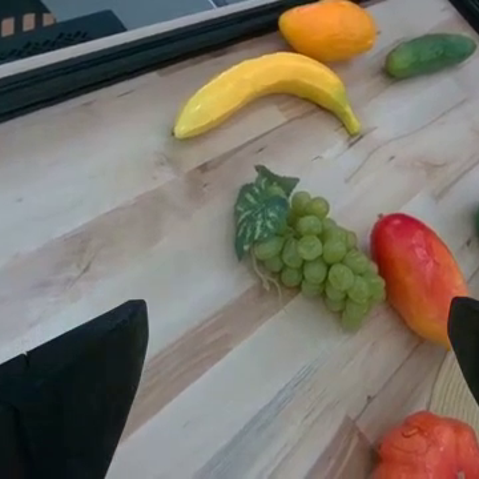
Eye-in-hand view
Seen from the wrist camera, if a straight sideways move brings the gripper against the orange fruit near column 327, row 27, which side of the orange fruit near column 327, row 27, left or right, stays untouched?
right
The orange fruit near column 327, row 27 lands on which side, right or left, if the image is flipped side-to-side?
left
